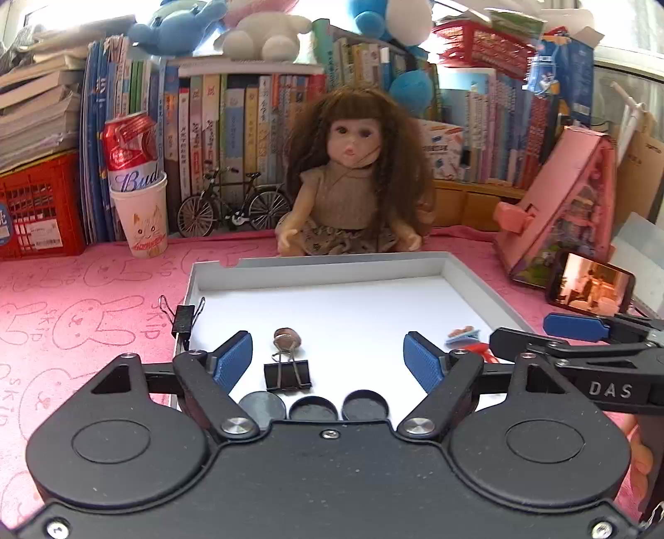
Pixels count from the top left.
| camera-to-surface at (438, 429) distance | 58 mm |
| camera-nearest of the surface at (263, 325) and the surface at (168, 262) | The surface at (263, 325) |
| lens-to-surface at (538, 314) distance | 329 mm |
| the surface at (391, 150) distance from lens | 349 mm |
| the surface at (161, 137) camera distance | 364 mm |
